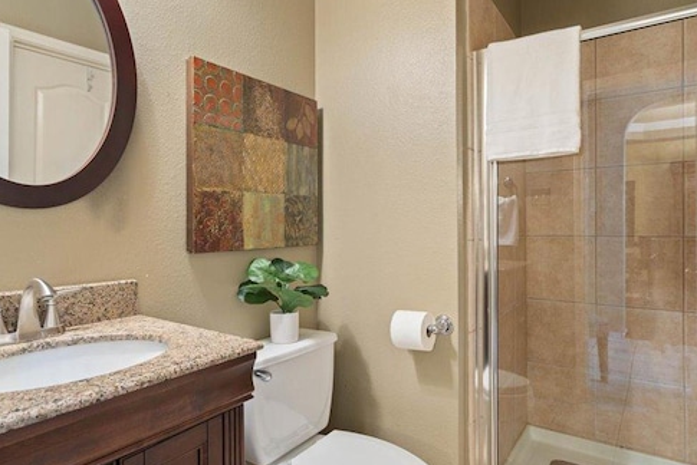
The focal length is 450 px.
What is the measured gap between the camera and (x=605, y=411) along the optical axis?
2.04m

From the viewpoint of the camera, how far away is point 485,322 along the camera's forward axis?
1.74 metres

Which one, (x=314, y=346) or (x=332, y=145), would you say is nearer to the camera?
(x=314, y=346)

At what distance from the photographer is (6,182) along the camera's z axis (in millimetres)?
1040

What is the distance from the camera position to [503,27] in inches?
82.8

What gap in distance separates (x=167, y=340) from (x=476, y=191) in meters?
1.20

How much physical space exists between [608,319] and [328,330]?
4.10 feet

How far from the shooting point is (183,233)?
1414mm

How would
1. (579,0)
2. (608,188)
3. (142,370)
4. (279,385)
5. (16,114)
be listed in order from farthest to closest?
(579,0), (608,188), (279,385), (16,114), (142,370)

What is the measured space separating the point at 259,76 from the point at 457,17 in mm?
767

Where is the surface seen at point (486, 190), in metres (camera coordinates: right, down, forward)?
(0.53, -0.16, 1.73)

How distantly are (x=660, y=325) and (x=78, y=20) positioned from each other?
2.42m

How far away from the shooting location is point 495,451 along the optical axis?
5.76 ft

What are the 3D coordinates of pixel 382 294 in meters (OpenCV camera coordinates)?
(0.14, 0.25, 1.81)

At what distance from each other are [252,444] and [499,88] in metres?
1.48

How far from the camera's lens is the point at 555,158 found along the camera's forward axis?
1.76m

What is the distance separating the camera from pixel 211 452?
3.07ft

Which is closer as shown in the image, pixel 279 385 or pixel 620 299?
pixel 279 385

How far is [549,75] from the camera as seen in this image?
61.7 inches

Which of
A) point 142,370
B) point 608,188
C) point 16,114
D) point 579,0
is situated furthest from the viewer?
point 579,0

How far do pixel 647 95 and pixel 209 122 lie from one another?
172cm

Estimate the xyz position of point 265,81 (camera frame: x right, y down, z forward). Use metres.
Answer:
(-0.32, -0.58, 1.71)

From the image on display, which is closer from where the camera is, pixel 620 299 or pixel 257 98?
pixel 257 98
